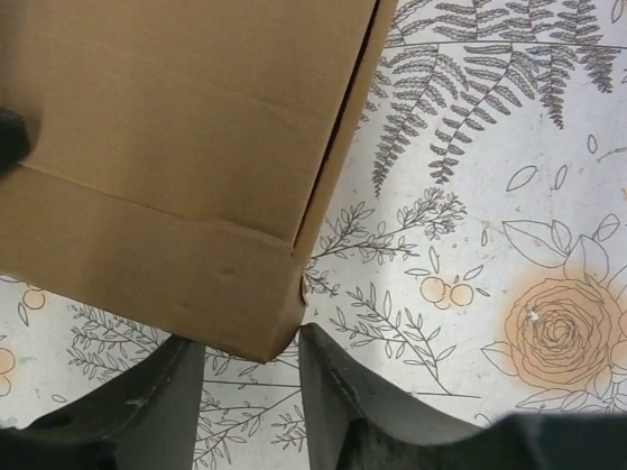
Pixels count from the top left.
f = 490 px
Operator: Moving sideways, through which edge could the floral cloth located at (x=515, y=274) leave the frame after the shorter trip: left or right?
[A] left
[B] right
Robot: B
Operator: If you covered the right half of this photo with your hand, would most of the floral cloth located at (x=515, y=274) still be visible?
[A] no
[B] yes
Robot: A
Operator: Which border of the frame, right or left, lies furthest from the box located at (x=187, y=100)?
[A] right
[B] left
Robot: A
